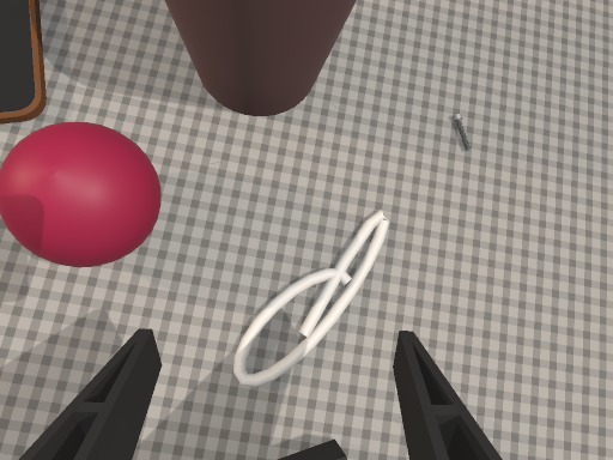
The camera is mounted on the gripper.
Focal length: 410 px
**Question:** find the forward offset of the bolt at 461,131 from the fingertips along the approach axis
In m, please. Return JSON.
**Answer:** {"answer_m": 0.122}

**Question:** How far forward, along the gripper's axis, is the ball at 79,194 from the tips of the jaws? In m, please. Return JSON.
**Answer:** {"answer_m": 0.030}

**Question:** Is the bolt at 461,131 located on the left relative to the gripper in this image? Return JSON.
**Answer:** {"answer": false}

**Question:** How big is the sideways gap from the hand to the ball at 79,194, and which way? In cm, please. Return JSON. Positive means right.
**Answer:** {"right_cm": -6.6}

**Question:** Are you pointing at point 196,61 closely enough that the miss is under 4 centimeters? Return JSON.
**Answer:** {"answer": false}

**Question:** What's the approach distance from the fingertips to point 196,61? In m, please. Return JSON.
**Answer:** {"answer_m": 0.096}

